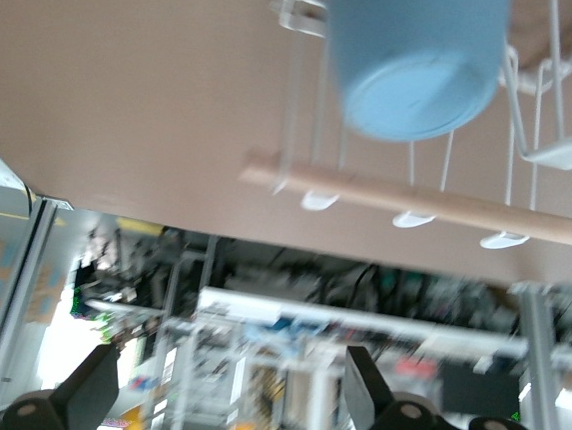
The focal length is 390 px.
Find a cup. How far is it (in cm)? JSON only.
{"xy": [419, 53], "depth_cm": 11.7}
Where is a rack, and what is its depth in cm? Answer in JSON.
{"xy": [401, 201], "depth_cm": 18.7}
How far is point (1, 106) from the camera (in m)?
0.495
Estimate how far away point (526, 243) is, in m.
0.678
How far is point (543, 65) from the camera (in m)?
0.307
